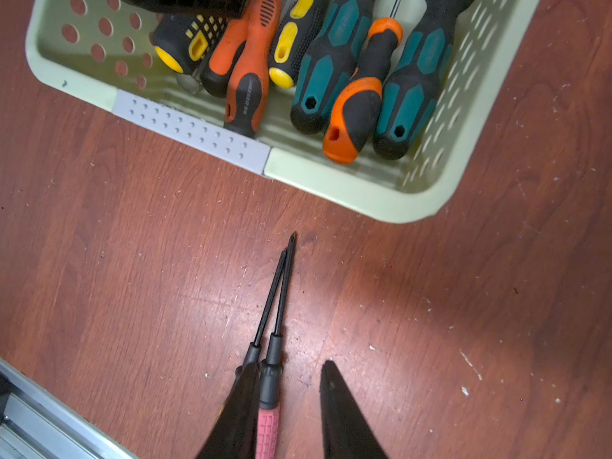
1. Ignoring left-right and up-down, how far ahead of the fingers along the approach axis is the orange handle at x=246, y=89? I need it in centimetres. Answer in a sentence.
The fingertips would come level with the orange handle at x=246, y=89 after a forward move of 12 cm.
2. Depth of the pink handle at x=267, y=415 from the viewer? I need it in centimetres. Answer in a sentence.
Measured from the camera, the pink handle at x=267, y=415 is 17 cm away.
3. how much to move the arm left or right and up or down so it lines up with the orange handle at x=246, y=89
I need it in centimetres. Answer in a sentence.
Lining the jaws up with the orange handle at x=246, y=89 requires a translation of 3 cm left and 9 cm up.
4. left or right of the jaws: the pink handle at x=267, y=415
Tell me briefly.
The pink handle at x=267, y=415 lies to the gripper's left.
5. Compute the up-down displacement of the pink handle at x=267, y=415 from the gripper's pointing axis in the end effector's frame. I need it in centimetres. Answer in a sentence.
According to the wrist camera, the pink handle at x=267, y=415 sits relative to the claw's center line at 8 cm down.
